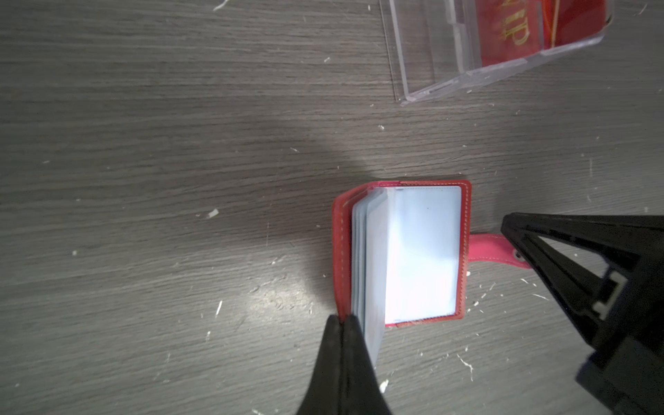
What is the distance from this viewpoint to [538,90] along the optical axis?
18.8cm

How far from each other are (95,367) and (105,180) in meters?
0.10

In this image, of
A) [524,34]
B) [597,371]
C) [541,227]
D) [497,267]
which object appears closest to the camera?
[597,371]

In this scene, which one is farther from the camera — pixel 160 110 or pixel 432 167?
pixel 432 167

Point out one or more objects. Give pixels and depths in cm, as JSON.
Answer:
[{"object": "red card", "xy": [510, 31], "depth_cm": 13.4}]

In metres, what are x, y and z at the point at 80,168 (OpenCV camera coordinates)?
(-0.136, -0.015, 0.122)

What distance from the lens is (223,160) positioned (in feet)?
0.45

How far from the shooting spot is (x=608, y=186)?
0.717 ft

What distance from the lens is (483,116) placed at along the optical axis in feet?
0.58

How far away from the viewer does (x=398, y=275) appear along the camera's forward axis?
6.77 inches

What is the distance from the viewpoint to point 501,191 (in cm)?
19.0

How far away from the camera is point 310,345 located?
16.5 cm

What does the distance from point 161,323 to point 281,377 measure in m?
0.09

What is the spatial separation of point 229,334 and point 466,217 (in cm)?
18.3

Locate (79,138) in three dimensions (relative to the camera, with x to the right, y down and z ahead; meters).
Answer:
(-0.135, -0.030, 0.121)

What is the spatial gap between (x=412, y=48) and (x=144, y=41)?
15.9 centimetres

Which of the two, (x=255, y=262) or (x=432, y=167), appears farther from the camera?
(x=432, y=167)

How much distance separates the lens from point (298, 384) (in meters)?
0.17
